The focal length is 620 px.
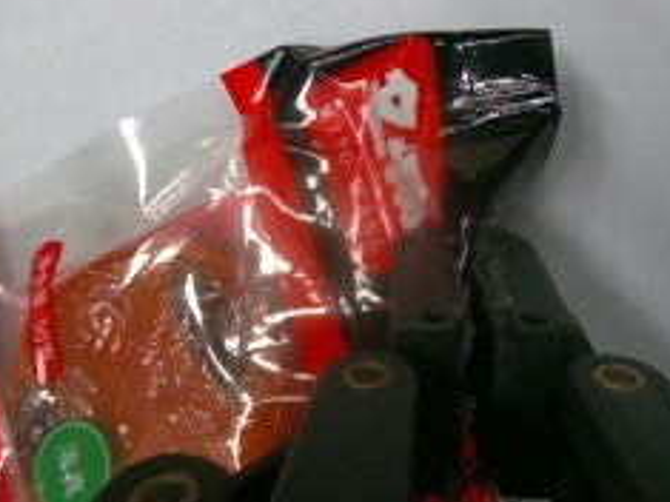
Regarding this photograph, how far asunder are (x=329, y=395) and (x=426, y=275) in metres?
0.026

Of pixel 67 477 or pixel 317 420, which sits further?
pixel 67 477

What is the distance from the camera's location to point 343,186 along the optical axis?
4.16 inches

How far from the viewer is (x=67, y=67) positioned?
16.9 cm

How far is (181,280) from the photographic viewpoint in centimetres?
11.2

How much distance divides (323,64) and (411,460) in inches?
2.96

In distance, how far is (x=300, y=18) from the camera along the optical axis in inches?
5.94

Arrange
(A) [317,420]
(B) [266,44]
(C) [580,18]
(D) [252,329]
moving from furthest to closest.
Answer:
(B) [266,44] > (C) [580,18] > (D) [252,329] > (A) [317,420]

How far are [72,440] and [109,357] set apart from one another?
0.048 ft

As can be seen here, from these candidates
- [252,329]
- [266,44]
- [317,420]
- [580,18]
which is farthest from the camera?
[266,44]

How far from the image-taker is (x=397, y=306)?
0.083 m

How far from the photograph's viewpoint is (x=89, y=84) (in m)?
0.166

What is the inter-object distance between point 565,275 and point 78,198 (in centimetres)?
10.1

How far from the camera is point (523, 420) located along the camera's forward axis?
3.05 inches

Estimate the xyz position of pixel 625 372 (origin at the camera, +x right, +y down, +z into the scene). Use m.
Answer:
(0.035, 0.014, 0.070)

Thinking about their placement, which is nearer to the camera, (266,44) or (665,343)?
(665,343)

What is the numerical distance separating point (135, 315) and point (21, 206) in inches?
1.89

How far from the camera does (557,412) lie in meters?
0.077

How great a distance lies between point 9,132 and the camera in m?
0.171

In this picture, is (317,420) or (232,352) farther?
(232,352)

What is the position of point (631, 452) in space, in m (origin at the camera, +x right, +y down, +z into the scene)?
(0.029, 0.020, 0.058)

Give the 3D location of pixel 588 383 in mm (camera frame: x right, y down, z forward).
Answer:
(29, 15, 69)

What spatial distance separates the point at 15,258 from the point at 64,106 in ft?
0.174
